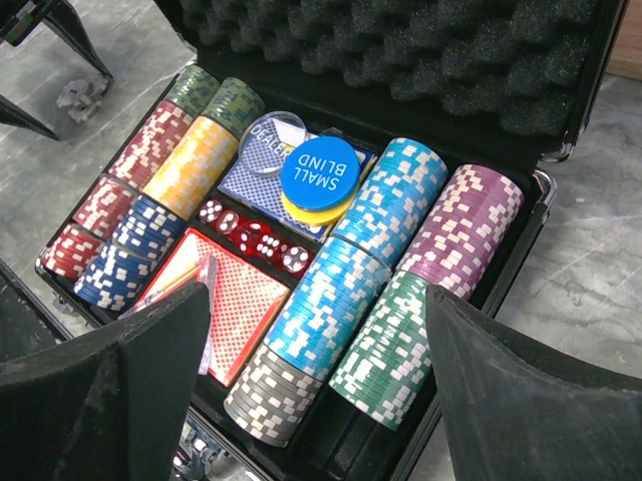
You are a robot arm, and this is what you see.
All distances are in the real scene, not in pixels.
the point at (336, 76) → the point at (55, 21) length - 275 millimetres
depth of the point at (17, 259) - 388 millimetres
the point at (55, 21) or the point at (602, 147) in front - the point at (602, 147)
